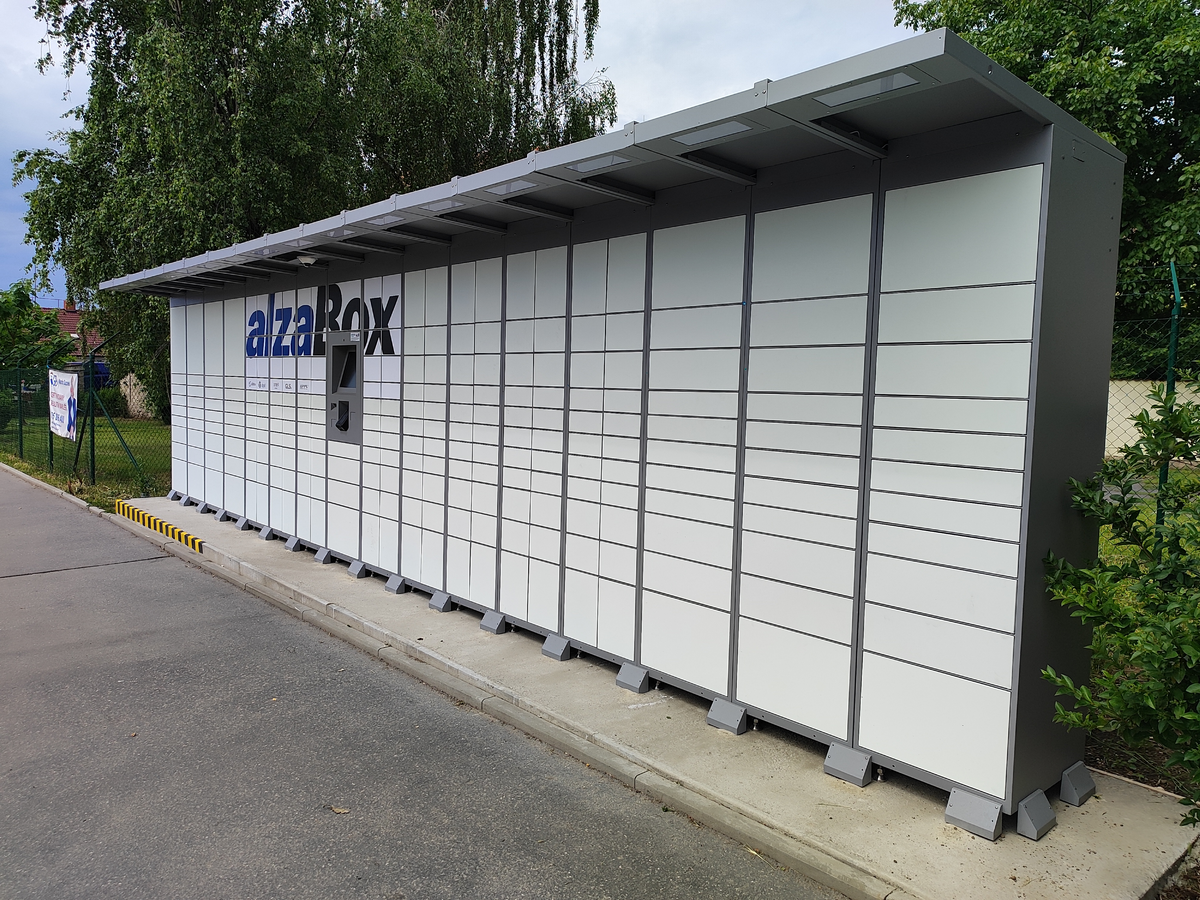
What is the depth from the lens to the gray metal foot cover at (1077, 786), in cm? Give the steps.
Edges: (1080, 760), (1080, 806)
True size across the line of sight ≈ 16.5 cm
Size in pixels = 806 - 760 = 46 px
Focal length ≈ 830 px
Distance = focal length * true size / size in pixels = 830 * 16.5 / 46 = 297.7 cm
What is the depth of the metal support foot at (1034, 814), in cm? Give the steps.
Edges: (1038, 788), (1038, 839)
True size across the line of sight ≈ 17.0 cm
Size in pixels = 839 - 788 = 51 px
Distance = focal length * true size / size in pixels = 830 * 17.0 / 51 = 276.7 cm
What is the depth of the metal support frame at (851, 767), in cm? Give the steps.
Edges: (826, 756), (872, 773)
True size across the line of sight ≈ 18.4 cm
Size in pixels = sqrt((872 - 826)^2 + (773 - 756)^2) = 49 px
Distance = focal length * true size / size in pixels = 830 * 18.4 / 49 = 311.7 cm
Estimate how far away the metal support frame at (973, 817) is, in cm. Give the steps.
Edges: (946, 806), (1001, 827)
True size across the line of sight ≈ 19.8 cm
Size in pixels = sqrt((1001 - 946)^2 + (827 - 806)^2) = 59 px
Distance = focal length * true size / size in pixels = 830 * 19.8 / 59 = 278.5 cm
